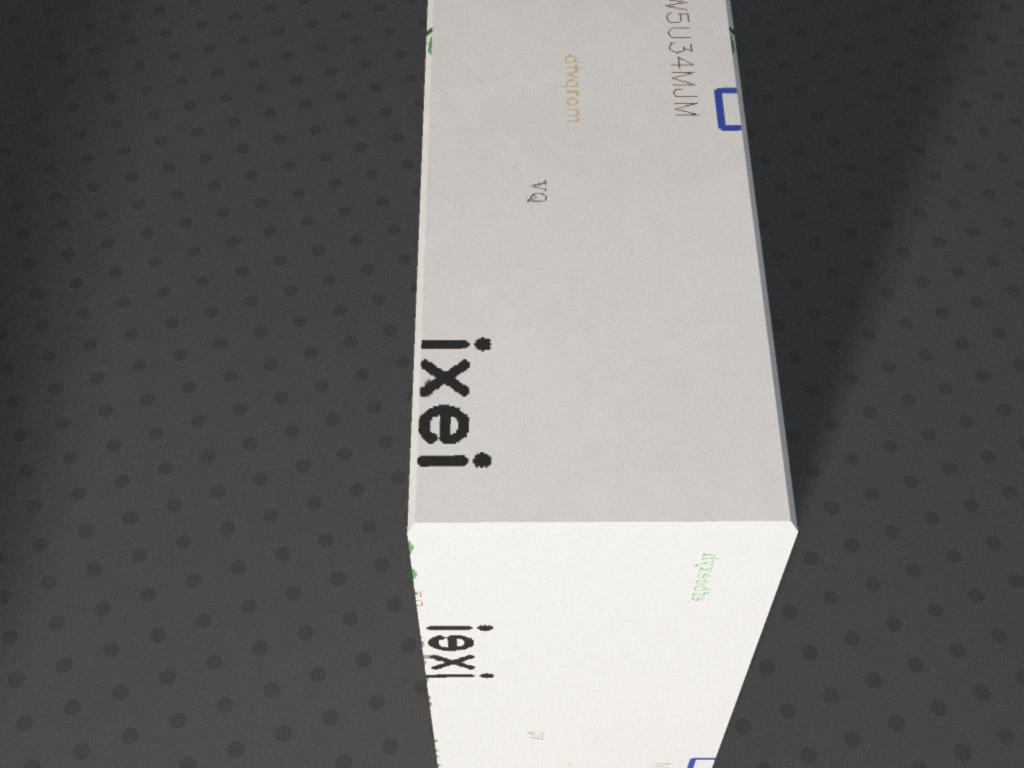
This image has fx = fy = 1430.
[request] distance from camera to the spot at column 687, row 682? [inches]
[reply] 7.3
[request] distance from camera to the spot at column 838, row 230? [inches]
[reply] 15.3
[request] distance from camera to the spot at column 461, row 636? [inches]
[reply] 6.8
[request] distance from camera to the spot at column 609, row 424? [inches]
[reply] 6.2
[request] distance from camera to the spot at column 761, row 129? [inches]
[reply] 16.0
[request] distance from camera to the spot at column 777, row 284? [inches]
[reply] 14.9
